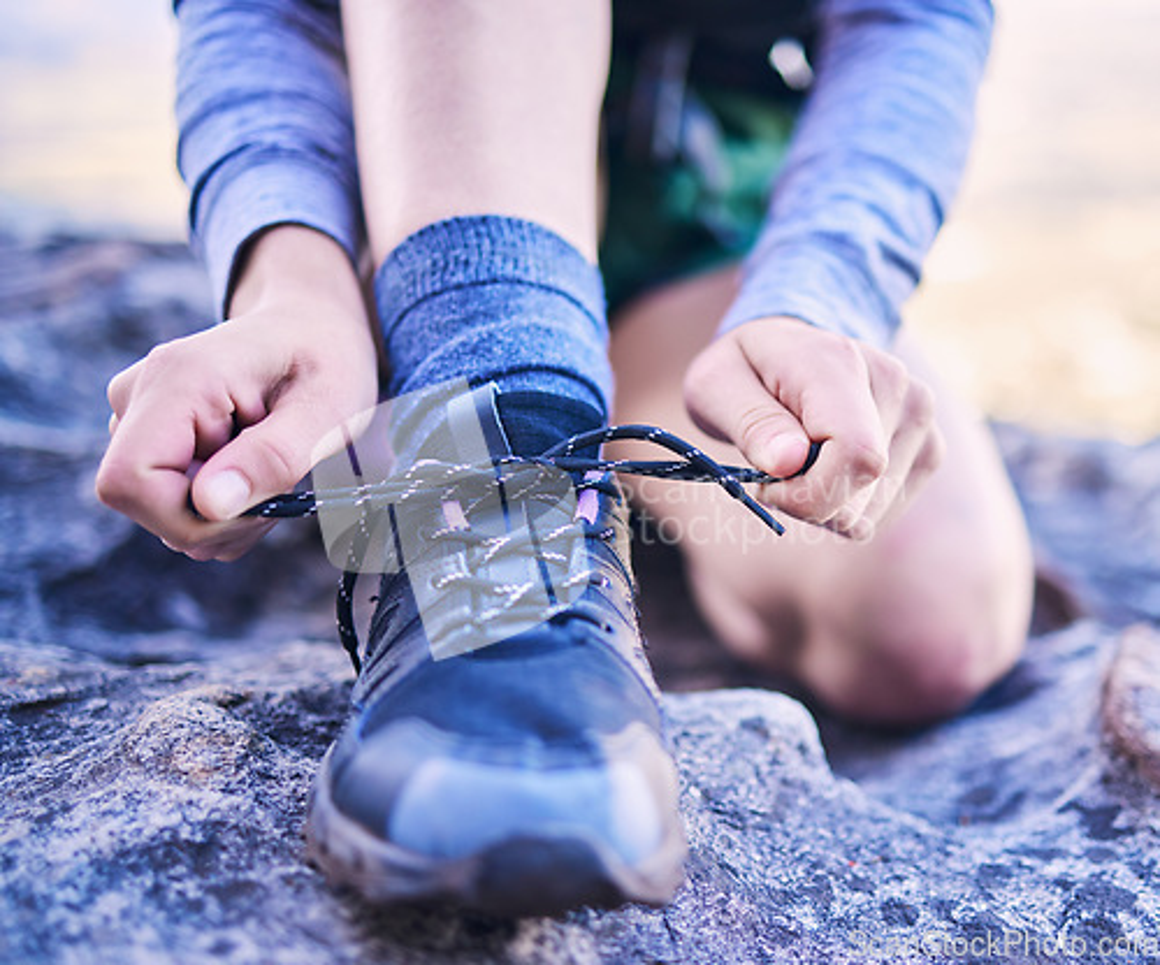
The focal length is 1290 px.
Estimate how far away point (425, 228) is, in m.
0.53
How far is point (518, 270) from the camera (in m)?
0.52
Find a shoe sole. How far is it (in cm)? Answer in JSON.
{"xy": [493, 868], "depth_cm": 34.5}
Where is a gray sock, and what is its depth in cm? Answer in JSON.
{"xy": [497, 316], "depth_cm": 51.0}
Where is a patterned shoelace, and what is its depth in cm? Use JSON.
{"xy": [516, 472], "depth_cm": 46.1}
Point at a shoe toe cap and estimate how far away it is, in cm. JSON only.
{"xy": [509, 794], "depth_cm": 35.1}
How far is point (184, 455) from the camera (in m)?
0.42
